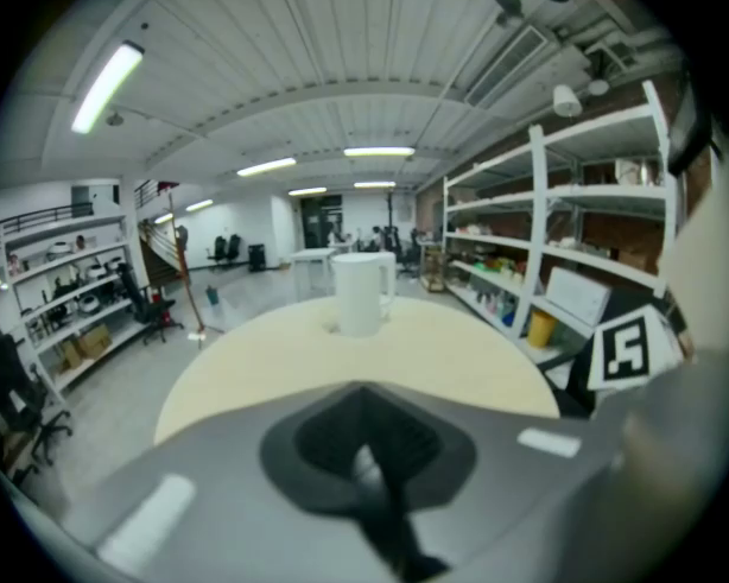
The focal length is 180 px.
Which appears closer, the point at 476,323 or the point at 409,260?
the point at 476,323

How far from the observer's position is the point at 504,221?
1.879 m

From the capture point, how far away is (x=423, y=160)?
358.8 cm

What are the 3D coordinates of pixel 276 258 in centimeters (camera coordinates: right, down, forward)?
(-248.6, -94.1, 467.0)

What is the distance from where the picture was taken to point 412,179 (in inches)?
183.42

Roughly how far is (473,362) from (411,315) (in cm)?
29.8

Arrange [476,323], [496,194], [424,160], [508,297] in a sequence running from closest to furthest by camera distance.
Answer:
[476,323], [508,297], [496,194], [424,160]

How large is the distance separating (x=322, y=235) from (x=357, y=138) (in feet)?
10.962

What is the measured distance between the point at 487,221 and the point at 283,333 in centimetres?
288.4

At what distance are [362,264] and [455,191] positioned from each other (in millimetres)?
3315

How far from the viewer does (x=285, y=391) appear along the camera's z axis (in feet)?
1.165

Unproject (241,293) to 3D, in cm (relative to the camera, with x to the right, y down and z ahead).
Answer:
(-246.0, 4.6, 315.5)

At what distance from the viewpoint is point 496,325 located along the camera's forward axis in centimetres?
158.7

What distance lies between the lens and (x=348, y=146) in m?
3.007

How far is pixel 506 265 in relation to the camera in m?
1.771

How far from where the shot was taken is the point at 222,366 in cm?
41.2

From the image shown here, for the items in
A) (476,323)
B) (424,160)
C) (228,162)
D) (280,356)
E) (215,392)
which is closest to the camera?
(215,392)

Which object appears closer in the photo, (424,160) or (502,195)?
(502,195)

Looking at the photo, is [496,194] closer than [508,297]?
No

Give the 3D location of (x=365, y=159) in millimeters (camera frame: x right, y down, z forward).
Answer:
(23, -3099, 3637)

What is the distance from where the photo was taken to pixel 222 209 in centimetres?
374.0

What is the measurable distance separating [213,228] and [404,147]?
4.955m

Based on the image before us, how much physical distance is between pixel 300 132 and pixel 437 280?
3481 millimetres
